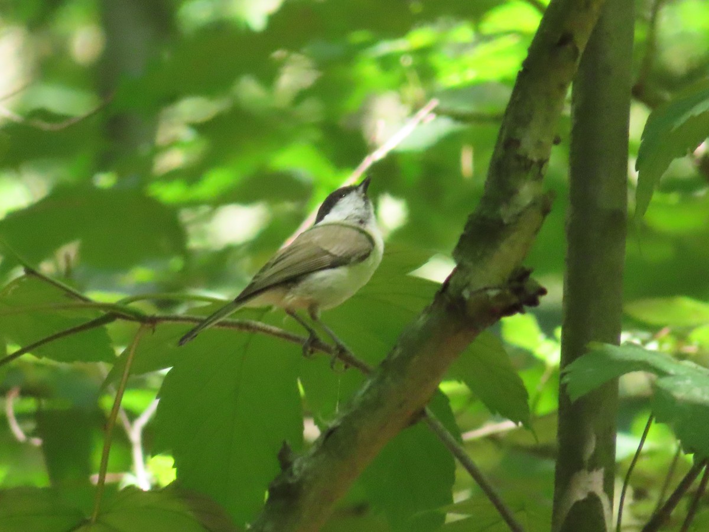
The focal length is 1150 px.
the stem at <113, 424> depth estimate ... 418 millimetres
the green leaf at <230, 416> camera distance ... 453 millimetres
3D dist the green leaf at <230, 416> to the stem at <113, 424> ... 53 millimetres
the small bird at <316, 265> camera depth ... 567 millimetres
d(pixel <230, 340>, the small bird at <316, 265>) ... 109 millimetres
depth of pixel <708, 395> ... 352 millimetres
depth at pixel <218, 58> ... 673 millimetres
